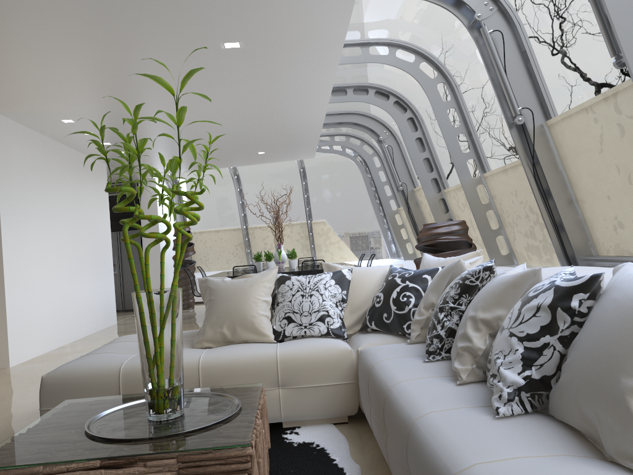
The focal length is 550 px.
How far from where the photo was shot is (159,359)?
219 cm

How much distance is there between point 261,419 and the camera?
7.55ft

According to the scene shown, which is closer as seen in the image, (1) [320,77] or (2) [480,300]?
(2) [480,300]

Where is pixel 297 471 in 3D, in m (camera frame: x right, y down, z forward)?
(-0.09, 1.11, 2.61)

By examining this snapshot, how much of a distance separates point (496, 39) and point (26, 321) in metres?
6.01

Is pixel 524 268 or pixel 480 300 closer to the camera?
pixel 480 300

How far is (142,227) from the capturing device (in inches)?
85.3

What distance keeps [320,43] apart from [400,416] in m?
3.78

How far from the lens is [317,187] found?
12417 millimetres

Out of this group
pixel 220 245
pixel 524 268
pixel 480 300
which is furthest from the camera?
pixel 220 245

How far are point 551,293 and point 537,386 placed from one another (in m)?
0.30

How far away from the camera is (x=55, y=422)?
7.47ft

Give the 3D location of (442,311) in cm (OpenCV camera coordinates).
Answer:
(61, 36, 266)

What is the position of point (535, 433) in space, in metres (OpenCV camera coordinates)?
(0.62, 0.56, 1.56)

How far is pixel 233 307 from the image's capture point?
3.60 meters

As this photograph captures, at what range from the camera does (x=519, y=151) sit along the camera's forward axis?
4.40m

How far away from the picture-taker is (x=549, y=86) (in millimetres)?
4201

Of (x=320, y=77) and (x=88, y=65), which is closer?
(x=88, y=65)

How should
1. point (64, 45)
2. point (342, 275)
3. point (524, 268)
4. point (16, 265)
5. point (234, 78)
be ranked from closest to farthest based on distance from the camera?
point (524, 268) < point (342, 275) < point (64, 45) < point (234, 78) < point (16, 265)

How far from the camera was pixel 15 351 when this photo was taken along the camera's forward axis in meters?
6.31

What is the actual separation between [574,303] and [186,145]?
159cm

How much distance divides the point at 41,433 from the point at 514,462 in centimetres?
175

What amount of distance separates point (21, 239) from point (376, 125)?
5421 millimetres
